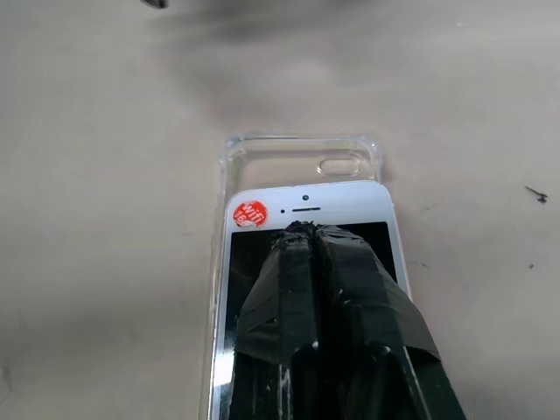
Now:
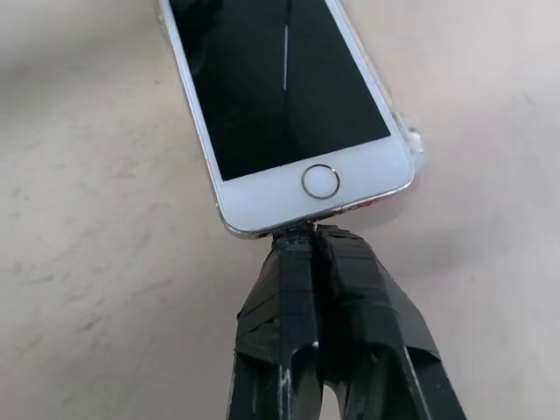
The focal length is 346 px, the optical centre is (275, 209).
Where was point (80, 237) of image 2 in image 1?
out of view
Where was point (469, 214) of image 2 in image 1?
out of view
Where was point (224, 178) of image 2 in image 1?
moved
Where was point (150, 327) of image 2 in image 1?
out of view
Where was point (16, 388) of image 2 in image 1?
out of view
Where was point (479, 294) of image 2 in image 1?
out of view
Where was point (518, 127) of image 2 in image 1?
out of view
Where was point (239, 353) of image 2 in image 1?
on the gripper
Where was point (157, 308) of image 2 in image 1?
out of view
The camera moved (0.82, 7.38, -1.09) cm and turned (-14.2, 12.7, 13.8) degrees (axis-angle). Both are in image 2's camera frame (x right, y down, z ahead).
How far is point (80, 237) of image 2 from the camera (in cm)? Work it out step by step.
Same point in image 1: out of view, so can't triangulate
Depth by eye: about 10.6 cm
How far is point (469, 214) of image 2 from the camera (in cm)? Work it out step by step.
Same point in image 1: out of view, so can't triangulate
Depth by eye: about 11.9 cm
